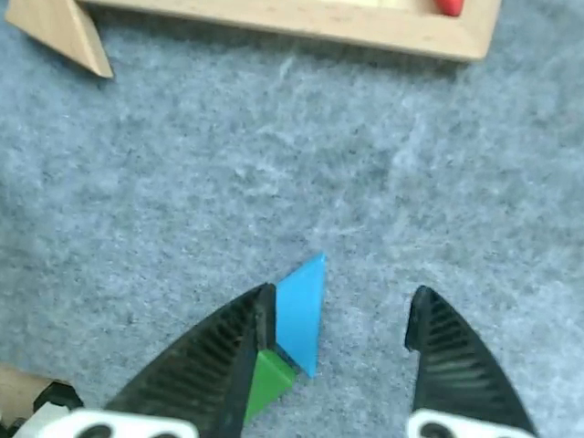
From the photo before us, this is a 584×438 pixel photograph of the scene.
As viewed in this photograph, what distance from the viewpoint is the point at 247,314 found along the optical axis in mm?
107

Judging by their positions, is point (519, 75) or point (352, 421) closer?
point (519, 75)

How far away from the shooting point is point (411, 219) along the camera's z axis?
0.436 ft

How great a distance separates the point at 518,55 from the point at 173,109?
0.10m

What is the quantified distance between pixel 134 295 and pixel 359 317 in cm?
8.2

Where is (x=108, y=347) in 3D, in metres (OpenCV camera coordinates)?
(-0.075, 0.049, 0.160)

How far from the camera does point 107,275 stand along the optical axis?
0.496ft

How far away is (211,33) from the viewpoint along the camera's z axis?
5.00 inches

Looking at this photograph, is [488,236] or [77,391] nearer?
[488,236]

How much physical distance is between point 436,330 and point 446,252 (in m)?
0.04

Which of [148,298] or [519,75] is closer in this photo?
[519,75]

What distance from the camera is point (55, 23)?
122mm

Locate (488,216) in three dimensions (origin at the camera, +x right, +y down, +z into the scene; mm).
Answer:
(59, -1, 130)

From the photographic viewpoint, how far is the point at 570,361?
0.453ft

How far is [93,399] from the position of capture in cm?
16.6

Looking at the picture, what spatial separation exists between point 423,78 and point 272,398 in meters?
0.12

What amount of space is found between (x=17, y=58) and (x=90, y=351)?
0.11m

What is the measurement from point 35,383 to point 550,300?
0.20m

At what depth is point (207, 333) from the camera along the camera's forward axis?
3.93 inches

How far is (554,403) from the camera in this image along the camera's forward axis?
0.14 metres

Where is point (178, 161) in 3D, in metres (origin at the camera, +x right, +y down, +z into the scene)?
(-0.041, -0.019, 0.137)
